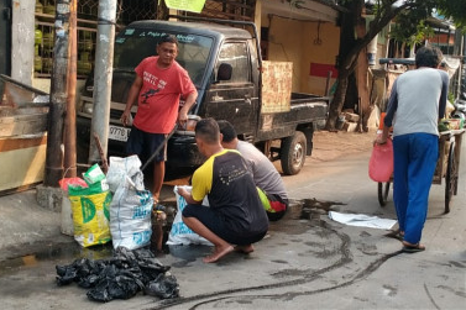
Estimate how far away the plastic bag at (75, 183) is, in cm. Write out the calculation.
Edges: (60, 188), (85, 181)
True span ≈ 22.8 cm
Span in the image = √((85 - 60)² + (188 - 181)²) = 26 px
Focal length ≈ 580 px
Distance = focal length × true span / span in the image = 580 × 22.8 / 26 = 508.6 cm
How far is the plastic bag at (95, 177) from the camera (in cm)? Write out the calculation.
Edges: (93, 164), (106, 191)
True span ≈ 25.3 cm
Span in the image = √((106 - 93)² + (191 - 164)²) = 30 px
Distance = focal length × true span / span in the image = 580 × 25.3 / 30 = 489.1 cm
